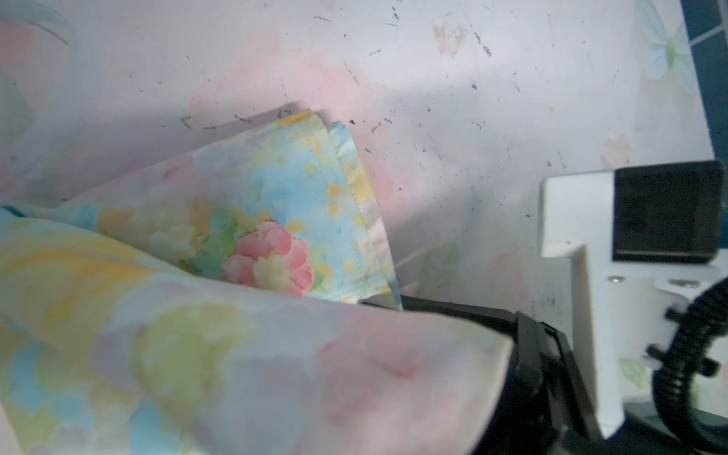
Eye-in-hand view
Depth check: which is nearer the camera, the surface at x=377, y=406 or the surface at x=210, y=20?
the surface at x=377, y=406

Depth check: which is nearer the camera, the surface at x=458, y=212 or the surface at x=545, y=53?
the surface at x=458, y=212

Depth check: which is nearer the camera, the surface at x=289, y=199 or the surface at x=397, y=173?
the surface at x=289, y=199

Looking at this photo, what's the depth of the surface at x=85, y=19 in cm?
14 centimeters

